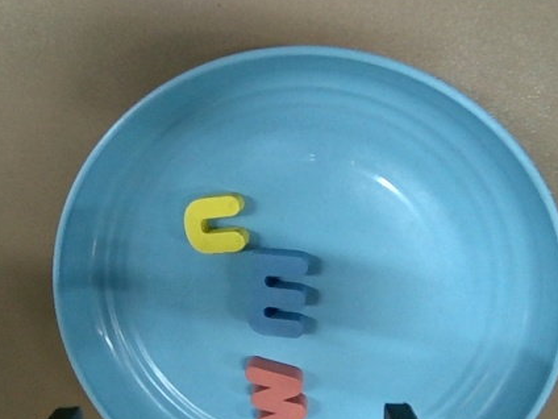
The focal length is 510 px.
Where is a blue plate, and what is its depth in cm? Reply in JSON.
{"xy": [437, 237], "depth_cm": 20.0}
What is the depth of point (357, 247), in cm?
20.6
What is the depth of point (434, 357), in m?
0.21
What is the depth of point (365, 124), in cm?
18.9
